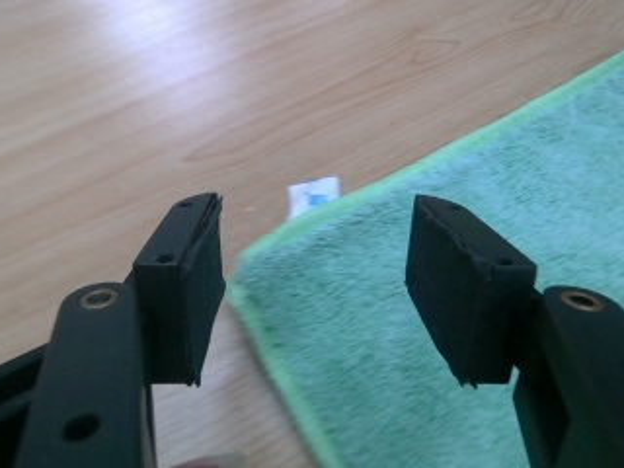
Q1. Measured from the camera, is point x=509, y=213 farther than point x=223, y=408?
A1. Yes.

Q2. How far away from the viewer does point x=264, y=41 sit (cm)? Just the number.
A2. 22.2

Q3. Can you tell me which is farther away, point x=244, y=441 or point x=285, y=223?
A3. point x=285, y=223

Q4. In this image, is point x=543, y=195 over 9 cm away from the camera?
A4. Yes.

